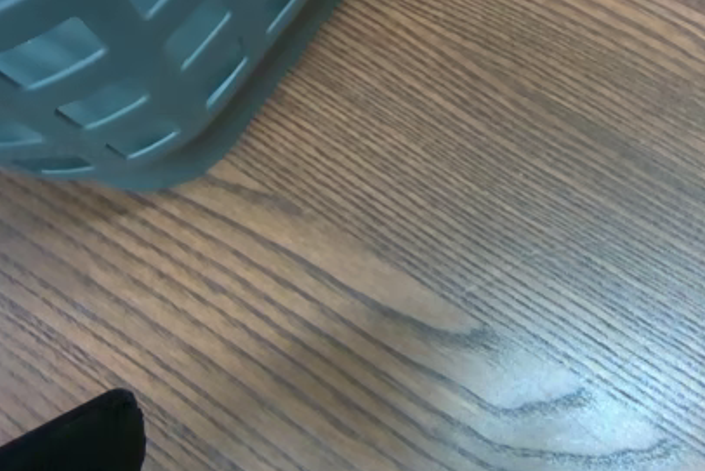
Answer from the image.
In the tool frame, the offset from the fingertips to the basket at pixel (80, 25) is 7.4 cm to the left, 5.8 cm up and 5.4 cm forward.
